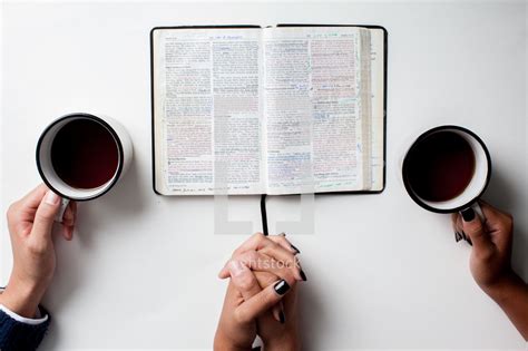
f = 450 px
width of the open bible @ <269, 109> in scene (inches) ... 10.2
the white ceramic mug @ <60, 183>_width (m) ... 0.089
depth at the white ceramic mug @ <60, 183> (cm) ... 45.5
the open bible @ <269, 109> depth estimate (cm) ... 49.4
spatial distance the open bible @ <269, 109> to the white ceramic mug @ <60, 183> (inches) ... 9.1
